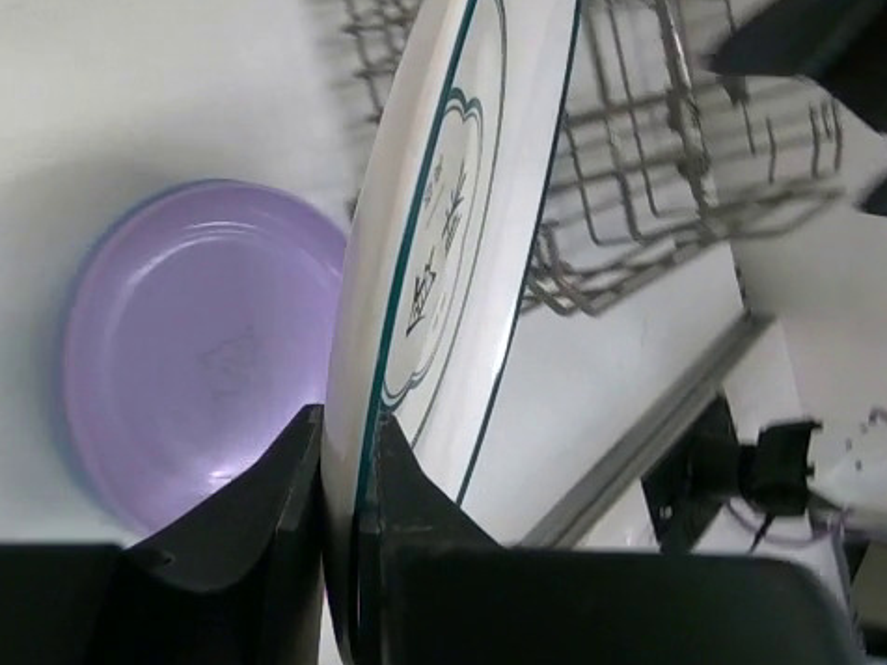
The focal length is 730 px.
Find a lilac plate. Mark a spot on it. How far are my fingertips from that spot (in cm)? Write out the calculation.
Where the fingertips would meet: at (342, 426), depth ≈ 14.9 cm
Lilac plate: at (196, 338), depth ≈ 39.2 cm
Forward = object depth - fingertip depth = 39.2 - 14.9 = 24.3 cm
Right of the fingertips ≈ -8.8 cm
Down from the fingertips ≈ -2.0 cm
Total distance = √(forward² + right² + down²) = √(24.3² + (-8.8)² + (-2.0)²) = 25.9 cm
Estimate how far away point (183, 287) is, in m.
0.386
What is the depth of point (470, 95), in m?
0.164
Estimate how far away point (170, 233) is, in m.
0.373
